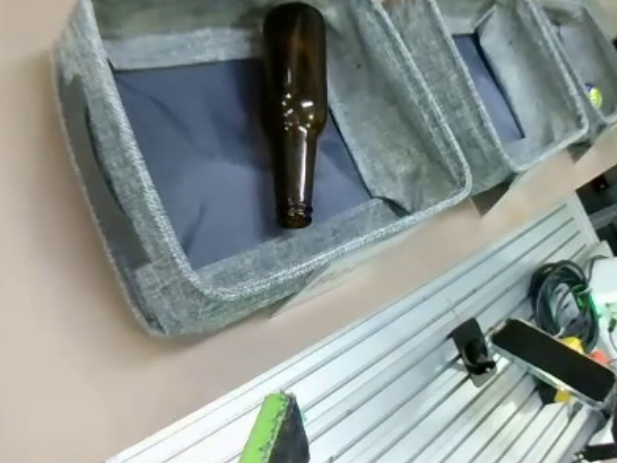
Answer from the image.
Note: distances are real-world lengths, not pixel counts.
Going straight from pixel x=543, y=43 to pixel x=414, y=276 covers 41 centimetres.
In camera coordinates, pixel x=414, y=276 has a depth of 51 centimetres.
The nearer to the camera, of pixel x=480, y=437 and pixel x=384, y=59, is pixel x=384, y=59.
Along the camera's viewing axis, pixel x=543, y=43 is 69 centimetres out.
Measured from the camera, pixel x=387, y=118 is 51 centimetres away.
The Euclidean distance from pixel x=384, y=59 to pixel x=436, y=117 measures 7 centimetres.
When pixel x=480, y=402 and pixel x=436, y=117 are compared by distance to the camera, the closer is pixel x=436, y=117.
